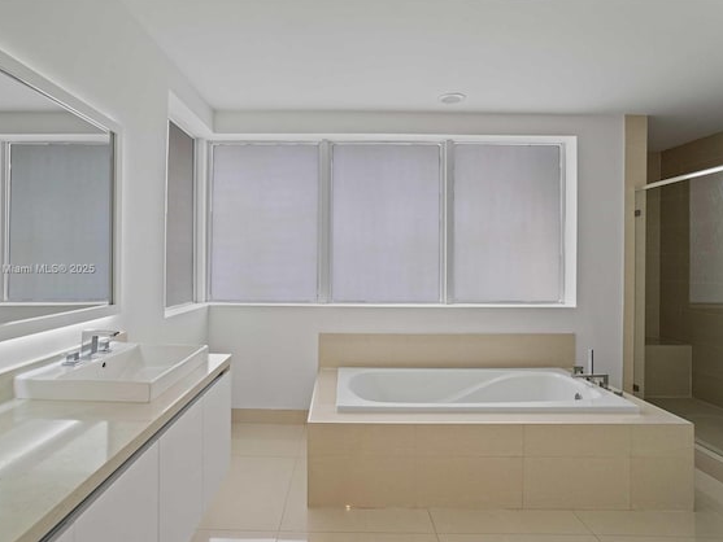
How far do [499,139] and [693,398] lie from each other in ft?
7.73

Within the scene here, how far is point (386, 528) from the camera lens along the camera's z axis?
2464 mm

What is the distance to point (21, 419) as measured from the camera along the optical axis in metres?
1.42

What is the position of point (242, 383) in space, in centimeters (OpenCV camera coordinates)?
(-95, 89, 398)

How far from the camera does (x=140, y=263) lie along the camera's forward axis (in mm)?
2598

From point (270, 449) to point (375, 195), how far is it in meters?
2.09

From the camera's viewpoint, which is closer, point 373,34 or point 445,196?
point 373,34

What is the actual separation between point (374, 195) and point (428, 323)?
112 centimetres

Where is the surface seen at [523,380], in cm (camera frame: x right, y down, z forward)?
(116, 79, 368)

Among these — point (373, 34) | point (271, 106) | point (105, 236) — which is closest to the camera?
point (105, 236)

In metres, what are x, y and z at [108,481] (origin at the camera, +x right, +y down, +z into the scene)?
(-0.59, 0.49, 1.17)

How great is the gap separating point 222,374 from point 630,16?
255 cm

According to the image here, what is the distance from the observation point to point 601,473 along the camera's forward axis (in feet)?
8.87

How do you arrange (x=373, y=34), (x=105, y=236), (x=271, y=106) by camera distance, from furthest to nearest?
(x=271, y=106)
(x=373, y=34)
(x=105, y=236)

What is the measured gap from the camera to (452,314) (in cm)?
397

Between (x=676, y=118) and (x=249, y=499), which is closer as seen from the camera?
(x=249, y=499)

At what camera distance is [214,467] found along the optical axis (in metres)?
2.16

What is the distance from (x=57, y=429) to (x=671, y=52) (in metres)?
3.34

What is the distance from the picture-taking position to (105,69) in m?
2.20

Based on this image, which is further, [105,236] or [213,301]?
[213,301]

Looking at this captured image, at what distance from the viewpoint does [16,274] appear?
5.30ft

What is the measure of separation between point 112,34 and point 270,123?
170cm

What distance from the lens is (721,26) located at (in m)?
2.55
